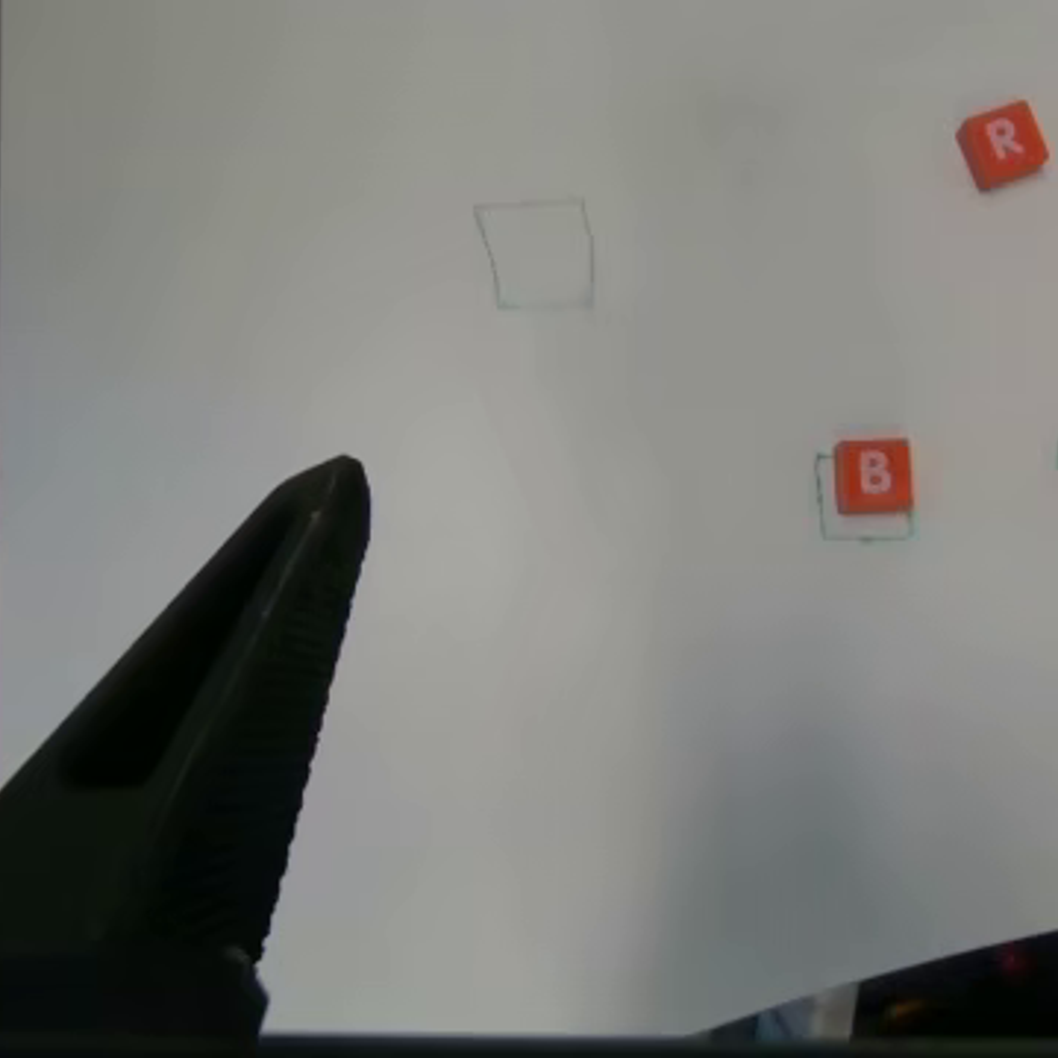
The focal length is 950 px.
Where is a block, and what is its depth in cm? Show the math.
Location: (1003, 148)
Endpoints: (968, 158), (1039, 130)
Size in pixels = sqrt((1039 - 968)**2 + (158 - 130)**2) = 76 px
Real size ~ 3.3 cm
Depth = focal length * real size / size in pixels = 950 * 3.3 / 76 = 41.2 cm
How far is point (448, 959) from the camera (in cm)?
38.9
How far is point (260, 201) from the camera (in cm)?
42.4
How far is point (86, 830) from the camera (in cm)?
7.1
